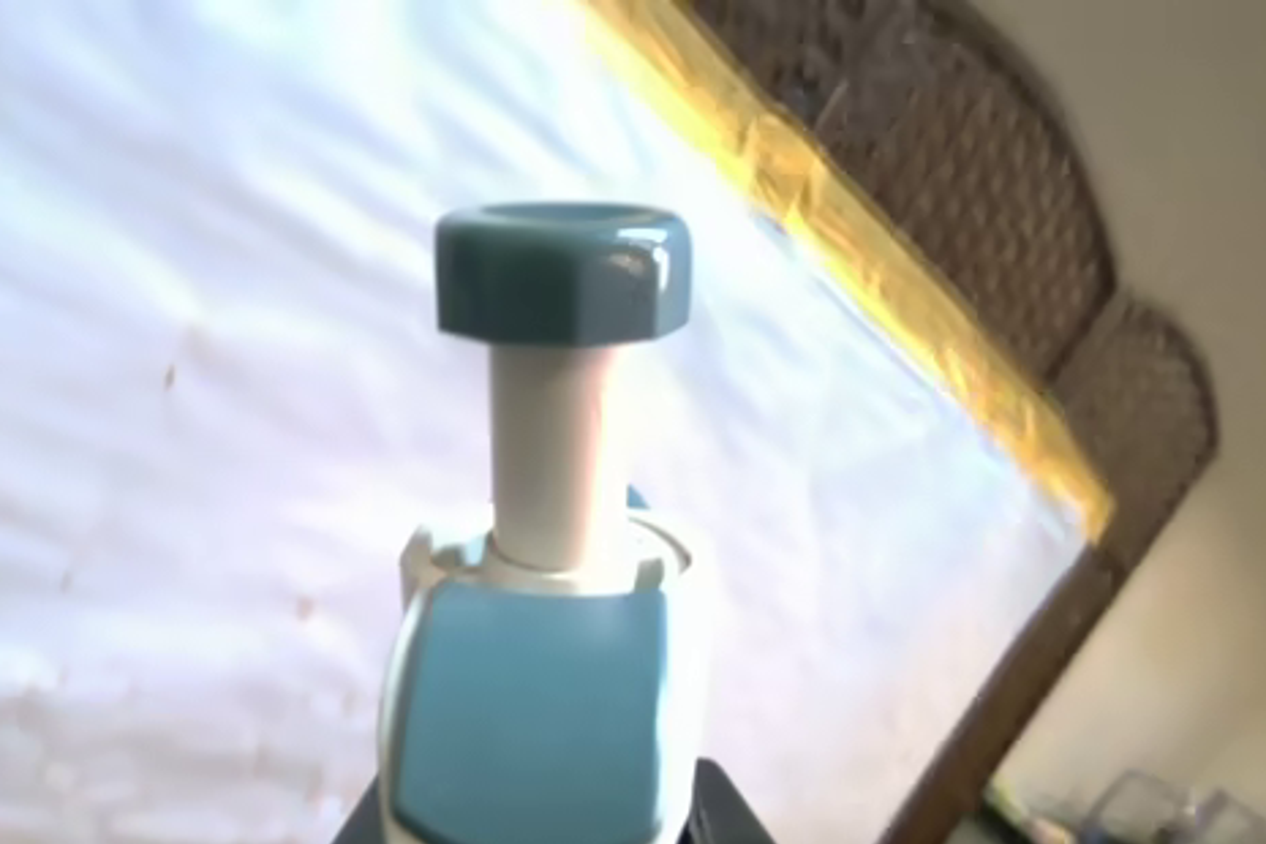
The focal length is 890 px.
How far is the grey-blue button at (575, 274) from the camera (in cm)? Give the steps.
Physical size ≈ 2.0 cm
Opposite edges: (436, 274), (690, 274)
Size in the image = 690 − 436 = 254 px
Distance = focal length × physical size / size in the image = 890 × 2.0 / 254 = 7.0 cm
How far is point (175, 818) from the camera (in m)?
0.666
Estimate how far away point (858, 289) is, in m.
0.763
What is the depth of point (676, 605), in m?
0.072
